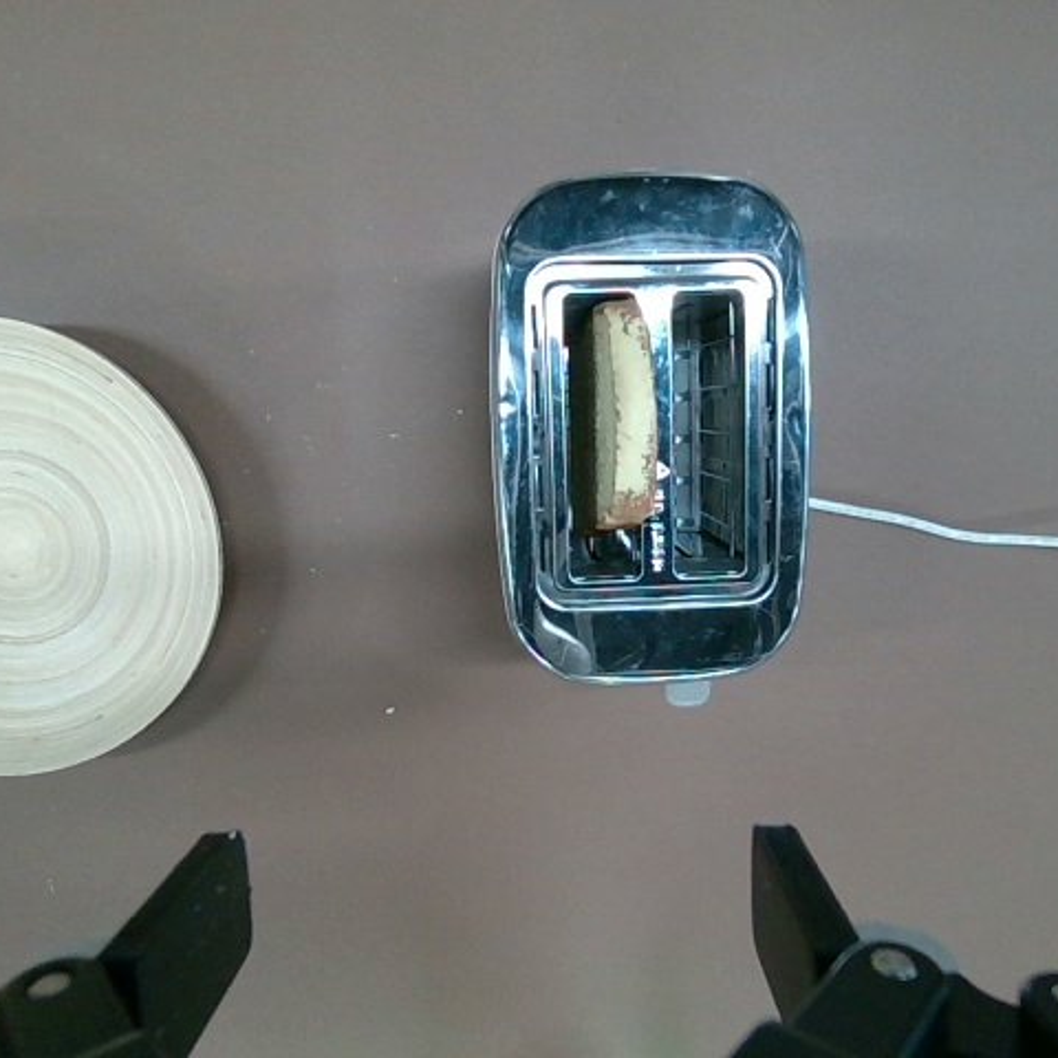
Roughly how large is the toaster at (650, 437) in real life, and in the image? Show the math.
Real size: about 24.2 cm
Opposite edges: (650, 175), (650, 679)
Size in pixels = 679 - 175 = 504 px
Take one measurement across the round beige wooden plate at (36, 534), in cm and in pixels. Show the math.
Real size: about 29.6 cm
Opposite edges: (35, 327), (35, 772)
Size in pixels = 772 - 327 = 445 px
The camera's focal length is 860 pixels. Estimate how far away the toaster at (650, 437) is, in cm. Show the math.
Distance from the camera = focal length * real size / size in pixels = 860 * 24.2 / 504 = 41.3 cm
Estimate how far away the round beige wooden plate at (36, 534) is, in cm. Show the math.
Distance from the camera = focal length * real size / size in pixels = 860 * 29.6 / 445 = 57.2 cm
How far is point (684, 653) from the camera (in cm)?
42.5
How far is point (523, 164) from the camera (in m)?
0.561
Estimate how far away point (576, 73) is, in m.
0.555
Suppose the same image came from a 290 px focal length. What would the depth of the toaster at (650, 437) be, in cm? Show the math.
Distance from the camera = focal length * real size / size in pixels = 290 * 24.2 / 504 = 13.9 cm
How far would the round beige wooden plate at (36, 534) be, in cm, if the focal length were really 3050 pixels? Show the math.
Distance from the camera = focal length * real size / size in pixels = 3050 * 29.6 / 445 = 202.9 cm
